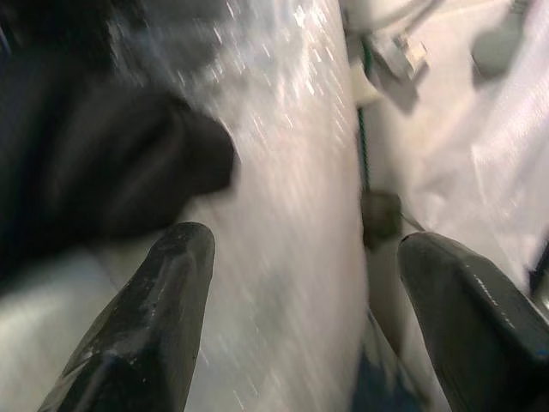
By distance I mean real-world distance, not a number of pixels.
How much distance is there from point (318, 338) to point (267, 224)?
9.3 centimetres

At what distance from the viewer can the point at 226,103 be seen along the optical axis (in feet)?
0.595

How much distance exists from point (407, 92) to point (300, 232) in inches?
11.63

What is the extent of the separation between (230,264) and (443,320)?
99 mm

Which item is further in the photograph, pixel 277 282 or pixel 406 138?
pixel 406 138

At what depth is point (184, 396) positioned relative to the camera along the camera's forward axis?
7.5 centimetres

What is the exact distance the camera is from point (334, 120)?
240mm

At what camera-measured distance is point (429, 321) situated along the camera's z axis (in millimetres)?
84

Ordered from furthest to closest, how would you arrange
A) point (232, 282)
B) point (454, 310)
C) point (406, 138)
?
point (406, 138) > point (232, 282) > point (454, 310)

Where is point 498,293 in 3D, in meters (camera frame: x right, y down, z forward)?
(0.041, 0.016, 0.065)

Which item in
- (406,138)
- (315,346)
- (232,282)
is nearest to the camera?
(232,282)

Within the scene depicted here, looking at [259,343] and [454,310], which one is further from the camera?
[259,343]

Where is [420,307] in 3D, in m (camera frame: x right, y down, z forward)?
(0.036, 0.026, 0.089)

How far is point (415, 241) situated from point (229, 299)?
9.0cm

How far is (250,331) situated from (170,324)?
109 millimetres

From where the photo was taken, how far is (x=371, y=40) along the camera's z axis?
0.414 metres

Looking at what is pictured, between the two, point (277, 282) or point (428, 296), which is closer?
point (428, 296)

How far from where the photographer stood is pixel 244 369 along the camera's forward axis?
0.519 feet

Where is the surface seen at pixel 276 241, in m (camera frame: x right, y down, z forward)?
(-0.001, 0.020, 0.191)

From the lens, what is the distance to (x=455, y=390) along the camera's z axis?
2.86 inches

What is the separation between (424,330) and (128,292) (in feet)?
0.227

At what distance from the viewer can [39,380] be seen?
8.8 centimetres

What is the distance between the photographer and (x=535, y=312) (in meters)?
0.062
